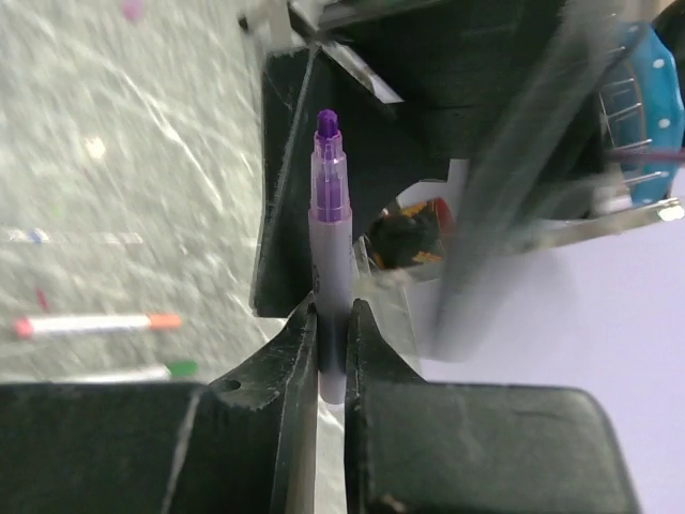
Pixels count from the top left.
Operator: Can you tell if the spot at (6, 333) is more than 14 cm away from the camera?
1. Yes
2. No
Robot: 1
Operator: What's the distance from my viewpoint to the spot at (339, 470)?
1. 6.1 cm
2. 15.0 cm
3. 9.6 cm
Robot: 1
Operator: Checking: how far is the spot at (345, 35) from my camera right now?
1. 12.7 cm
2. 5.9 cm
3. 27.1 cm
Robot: 1
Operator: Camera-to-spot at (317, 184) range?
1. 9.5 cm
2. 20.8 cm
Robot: 1
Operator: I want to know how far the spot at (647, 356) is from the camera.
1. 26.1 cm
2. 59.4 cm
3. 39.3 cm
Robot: 2
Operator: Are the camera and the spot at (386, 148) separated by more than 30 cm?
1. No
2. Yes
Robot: 1
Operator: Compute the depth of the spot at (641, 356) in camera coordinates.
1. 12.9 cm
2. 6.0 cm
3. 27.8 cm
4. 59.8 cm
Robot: 4
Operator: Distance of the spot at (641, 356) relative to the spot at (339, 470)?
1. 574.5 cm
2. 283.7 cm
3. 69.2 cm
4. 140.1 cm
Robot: 3
